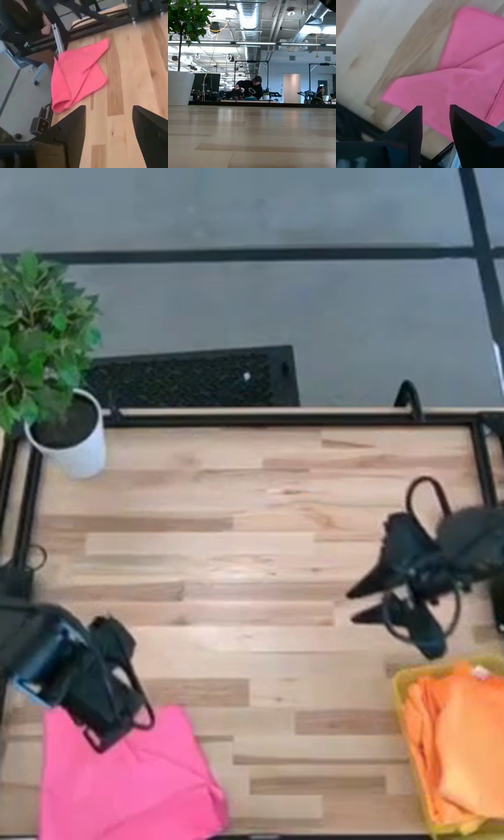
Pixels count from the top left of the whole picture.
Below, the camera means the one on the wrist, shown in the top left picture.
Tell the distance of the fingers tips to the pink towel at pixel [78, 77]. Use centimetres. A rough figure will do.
Around 44 cm to the pink towel at pixel [78, 77].
